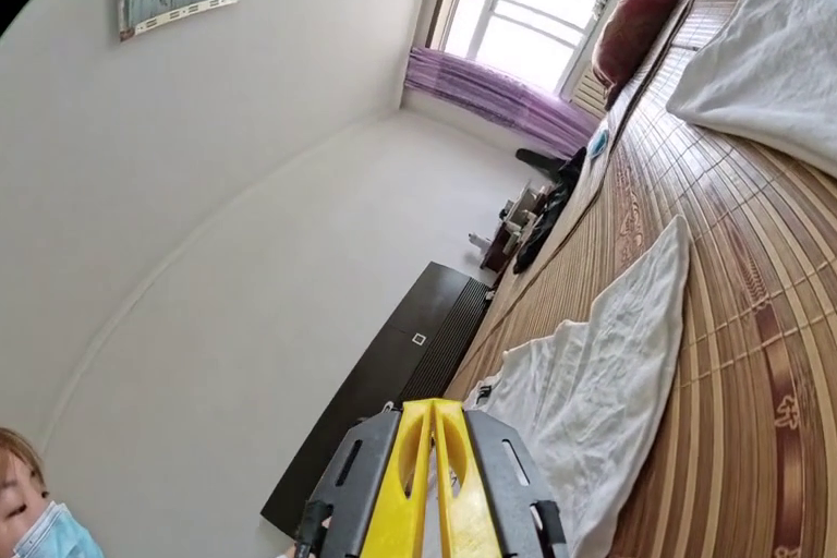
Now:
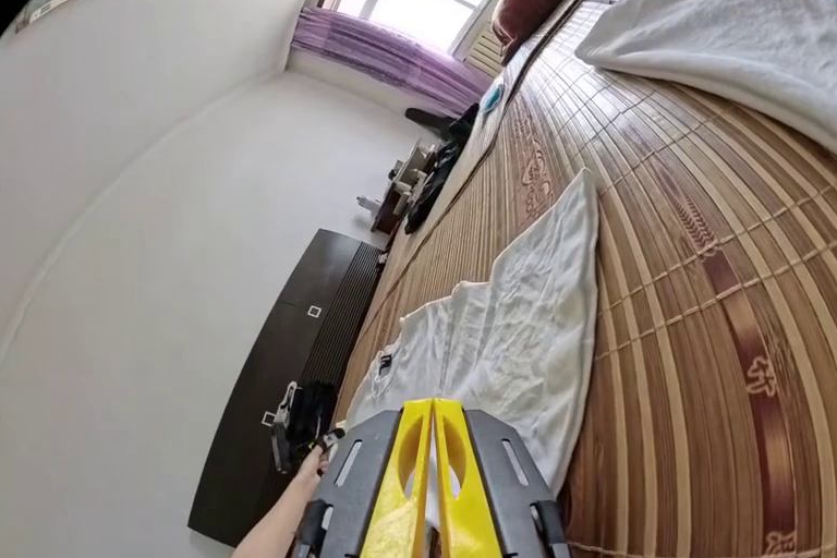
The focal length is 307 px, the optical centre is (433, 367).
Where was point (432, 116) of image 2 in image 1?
[542, 157]
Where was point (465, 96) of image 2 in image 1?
[574, 138]
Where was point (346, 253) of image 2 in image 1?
[454, 287]
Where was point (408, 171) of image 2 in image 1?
[518, 212]
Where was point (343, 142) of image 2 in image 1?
[457, 180]
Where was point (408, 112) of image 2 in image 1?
[518, 153]
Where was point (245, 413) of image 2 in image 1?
[340, 422]
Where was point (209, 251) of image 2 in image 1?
[327, 270]
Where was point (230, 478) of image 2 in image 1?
[313, 479]
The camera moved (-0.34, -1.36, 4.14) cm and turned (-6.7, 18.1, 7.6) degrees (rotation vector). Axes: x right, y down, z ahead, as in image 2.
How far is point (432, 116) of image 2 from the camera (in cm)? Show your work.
In image 1: (542, 157)
Lens distortion: too large to triangulate
Depth by eye ≈ 288.6 cm
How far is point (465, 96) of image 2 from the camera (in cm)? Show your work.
In image 1: (574, 138)
Lens distortion: too large to triangulate
Depth by eye ≈ 259.3 cm
